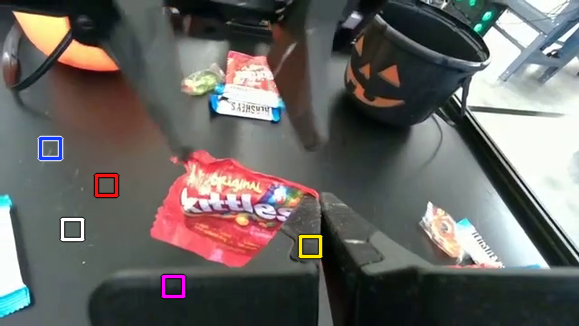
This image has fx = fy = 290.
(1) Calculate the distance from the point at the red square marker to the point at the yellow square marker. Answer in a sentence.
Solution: The actual distance between the point at the red square marker and the point at the yellow square marker is close to 10.8 inches.
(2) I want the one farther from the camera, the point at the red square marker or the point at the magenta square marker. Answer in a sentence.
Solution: Ranking the point at the red square marker and the point at the magenta square marker by depth, the farther comes out as the point at the red square marker.
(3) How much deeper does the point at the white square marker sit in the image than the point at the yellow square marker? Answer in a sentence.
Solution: Measured from the camera, the point at the white square marker sits behind the point at the yellow square marker by 7.1 inches.
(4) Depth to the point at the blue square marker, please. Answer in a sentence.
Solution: Along the camera's viewing axis, the point at the blue square marker is 11.3 inches out.
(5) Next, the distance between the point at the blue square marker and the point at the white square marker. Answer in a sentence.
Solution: The real-world distance between the point at the blue square marker and the point at the white square marker is approximately 3.7 inches.
